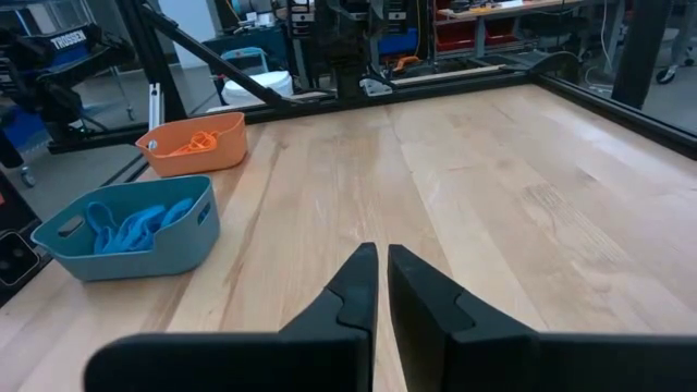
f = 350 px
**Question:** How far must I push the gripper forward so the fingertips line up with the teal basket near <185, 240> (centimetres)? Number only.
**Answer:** 19.0

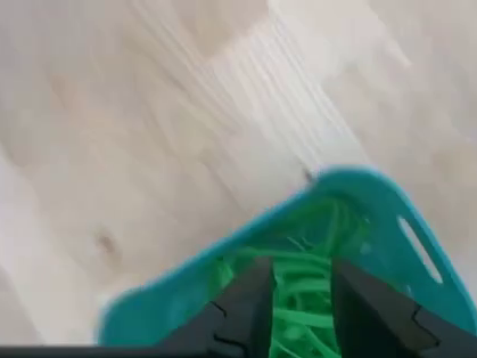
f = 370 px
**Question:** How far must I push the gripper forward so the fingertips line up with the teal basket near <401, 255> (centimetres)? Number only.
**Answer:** 7.5

